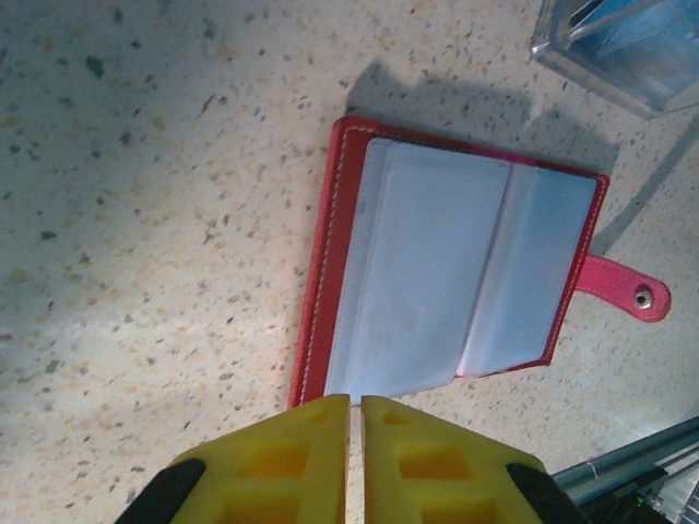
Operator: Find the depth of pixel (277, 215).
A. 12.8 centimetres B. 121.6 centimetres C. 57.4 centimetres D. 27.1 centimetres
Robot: A
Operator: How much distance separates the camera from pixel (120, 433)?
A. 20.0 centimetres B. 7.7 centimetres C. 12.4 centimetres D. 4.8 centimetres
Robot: C
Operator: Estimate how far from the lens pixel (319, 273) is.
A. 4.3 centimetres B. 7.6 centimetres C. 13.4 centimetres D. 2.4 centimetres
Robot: C
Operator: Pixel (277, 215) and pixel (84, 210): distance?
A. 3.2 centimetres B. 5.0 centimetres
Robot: B
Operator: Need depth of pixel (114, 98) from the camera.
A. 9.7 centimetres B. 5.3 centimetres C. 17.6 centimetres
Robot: A
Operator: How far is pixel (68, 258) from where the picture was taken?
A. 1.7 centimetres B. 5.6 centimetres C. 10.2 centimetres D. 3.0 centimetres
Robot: C
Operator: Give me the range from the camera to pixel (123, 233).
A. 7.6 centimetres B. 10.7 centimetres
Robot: B
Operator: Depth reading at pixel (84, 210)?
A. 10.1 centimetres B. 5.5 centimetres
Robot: A
